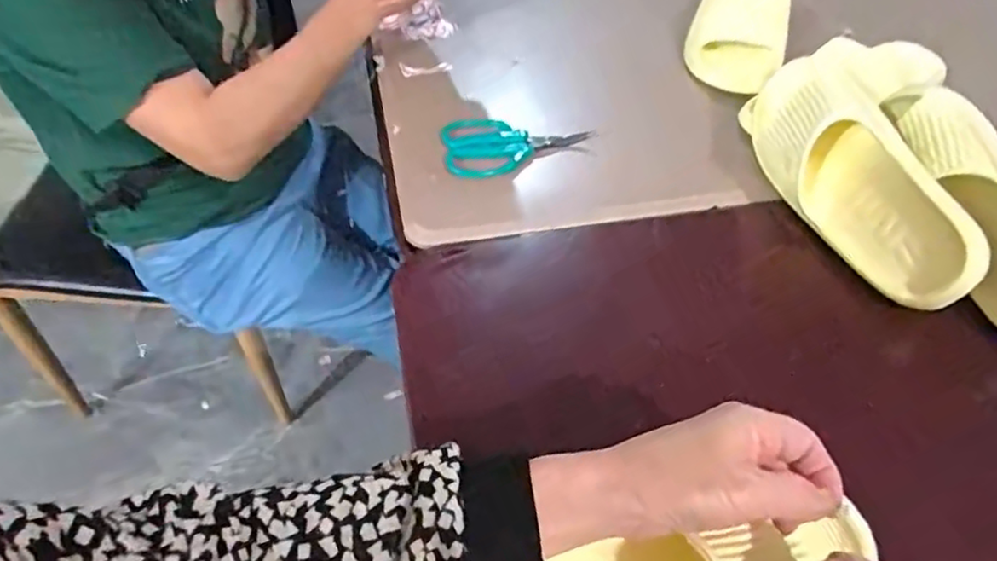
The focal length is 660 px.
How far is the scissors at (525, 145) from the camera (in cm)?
67.5
